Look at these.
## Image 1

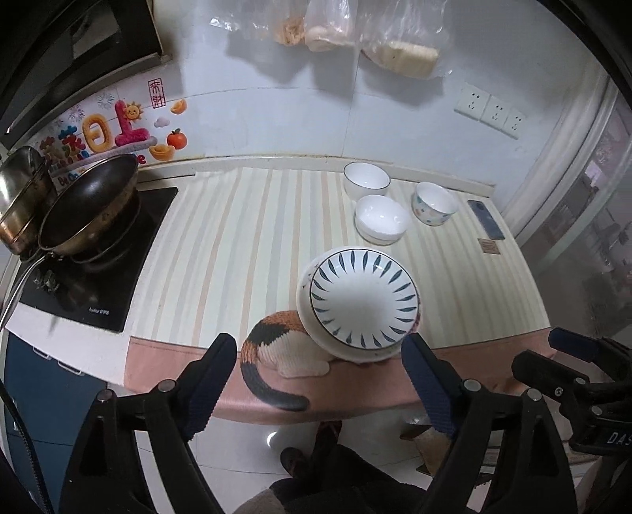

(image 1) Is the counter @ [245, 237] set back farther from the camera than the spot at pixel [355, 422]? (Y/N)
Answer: N
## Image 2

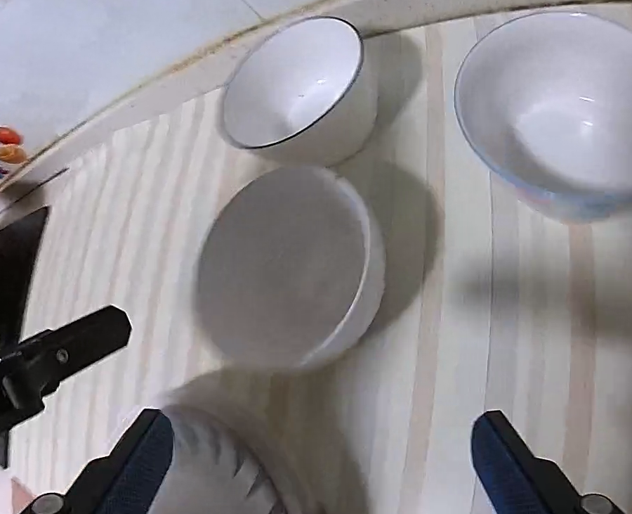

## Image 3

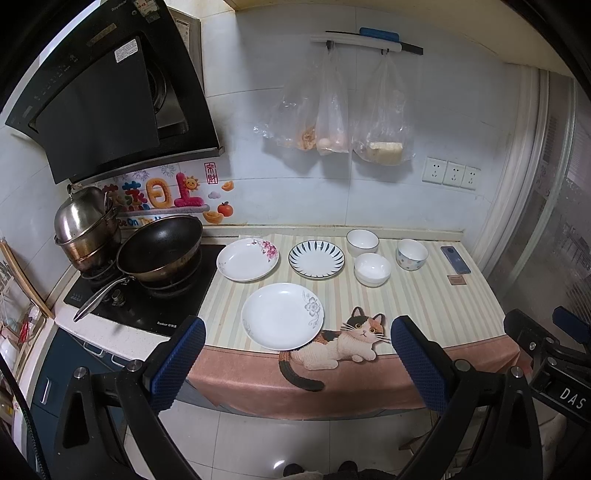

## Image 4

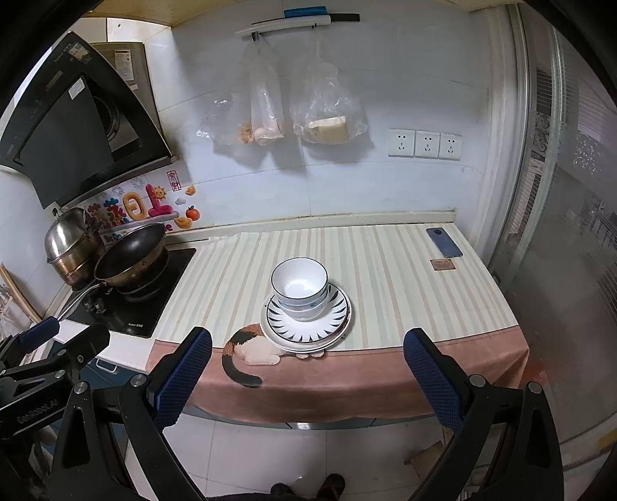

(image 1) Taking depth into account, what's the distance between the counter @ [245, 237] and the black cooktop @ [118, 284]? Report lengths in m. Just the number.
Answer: 0.299
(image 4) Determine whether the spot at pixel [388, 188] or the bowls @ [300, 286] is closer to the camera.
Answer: bowls @ [300, 286]
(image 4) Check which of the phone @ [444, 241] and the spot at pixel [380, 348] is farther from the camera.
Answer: phone @ [444, 241]
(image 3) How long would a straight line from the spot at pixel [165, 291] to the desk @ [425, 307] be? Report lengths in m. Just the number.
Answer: 0.841
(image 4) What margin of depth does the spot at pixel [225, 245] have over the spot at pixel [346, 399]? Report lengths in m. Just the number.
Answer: 0.404
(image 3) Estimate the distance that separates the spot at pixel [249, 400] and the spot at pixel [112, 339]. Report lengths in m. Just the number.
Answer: 0.484
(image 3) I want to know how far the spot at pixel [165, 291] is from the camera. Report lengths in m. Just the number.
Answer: 0.649
